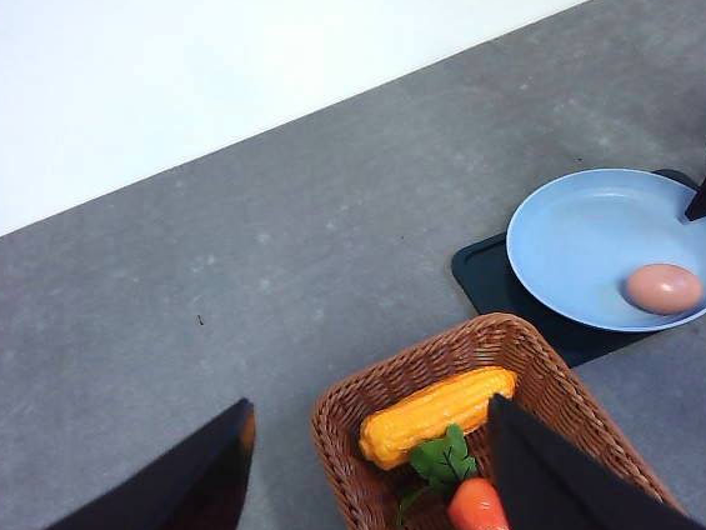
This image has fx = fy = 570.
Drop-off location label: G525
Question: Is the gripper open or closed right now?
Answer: The gripper is open, with its two dark fingers spread apart.

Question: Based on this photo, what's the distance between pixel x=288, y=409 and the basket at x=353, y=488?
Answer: Around 14.3 centimetres

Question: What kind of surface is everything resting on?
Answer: Everything is resting on a flat, mottled grey surface.

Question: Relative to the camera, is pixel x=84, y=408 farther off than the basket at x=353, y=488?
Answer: Yes

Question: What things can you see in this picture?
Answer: Woven basket, toy corn, red item with green leaves, blue round dish, pink egg-shaped object, black flat base

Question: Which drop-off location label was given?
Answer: G525

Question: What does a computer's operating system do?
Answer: It manages the computer's hardware and lets other programs run on it.

